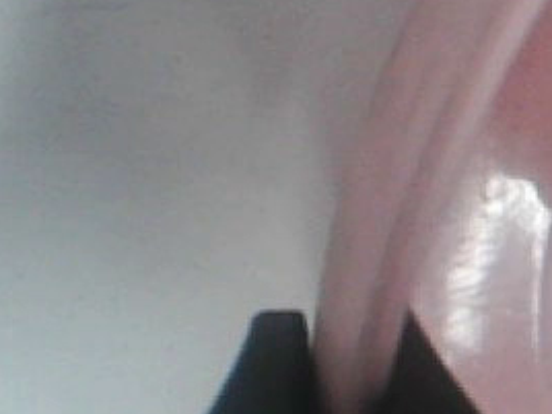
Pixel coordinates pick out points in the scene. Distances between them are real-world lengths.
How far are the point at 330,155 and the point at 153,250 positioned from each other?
3.2 centimetres

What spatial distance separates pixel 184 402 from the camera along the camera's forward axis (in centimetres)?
17.3

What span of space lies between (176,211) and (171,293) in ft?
0.05

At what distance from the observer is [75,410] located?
16.6cm

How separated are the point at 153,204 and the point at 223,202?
0.44 inches

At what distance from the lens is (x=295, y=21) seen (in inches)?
6.07

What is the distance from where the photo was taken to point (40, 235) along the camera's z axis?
152mm

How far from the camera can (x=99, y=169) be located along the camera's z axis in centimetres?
15.2

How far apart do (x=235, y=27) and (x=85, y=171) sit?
0.03m

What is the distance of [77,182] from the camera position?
0.496 ft

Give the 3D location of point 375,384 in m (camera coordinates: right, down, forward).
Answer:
(0.010, 0.017, 0.100)

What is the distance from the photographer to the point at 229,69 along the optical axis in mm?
153

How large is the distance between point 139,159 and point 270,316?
0.154ft

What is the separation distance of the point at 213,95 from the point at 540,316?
58 mm

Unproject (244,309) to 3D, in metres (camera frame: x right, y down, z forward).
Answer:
(-0.005, 0.017, 0.171)

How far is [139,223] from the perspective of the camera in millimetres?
157

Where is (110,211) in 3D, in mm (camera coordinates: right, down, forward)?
(-25, 1, 155)

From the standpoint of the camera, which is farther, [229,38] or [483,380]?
[229,38]

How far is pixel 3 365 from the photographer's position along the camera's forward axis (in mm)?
158
